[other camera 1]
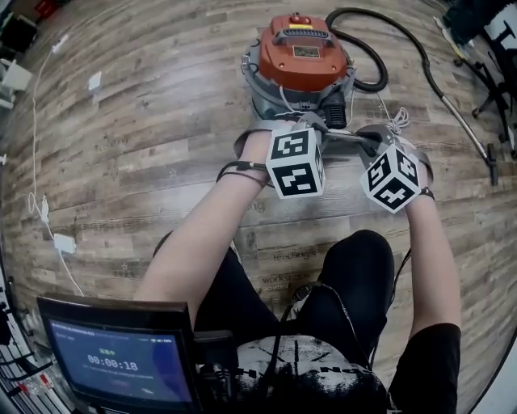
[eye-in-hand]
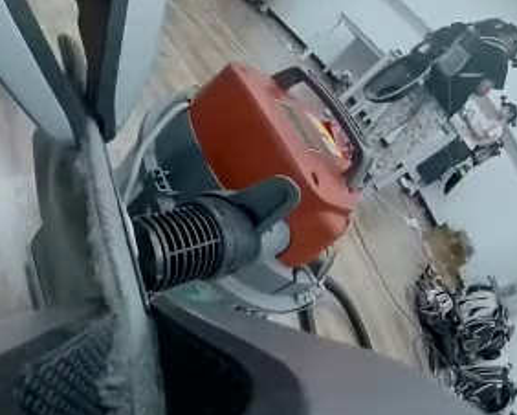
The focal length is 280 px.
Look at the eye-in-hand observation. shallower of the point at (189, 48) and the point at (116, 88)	point at (116, 88)
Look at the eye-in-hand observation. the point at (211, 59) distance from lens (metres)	1.4
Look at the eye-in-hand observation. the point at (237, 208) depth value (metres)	0.2
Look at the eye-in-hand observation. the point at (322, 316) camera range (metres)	1.0
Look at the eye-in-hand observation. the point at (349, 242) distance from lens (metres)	1.5
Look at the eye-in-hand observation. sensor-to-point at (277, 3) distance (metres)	4.1
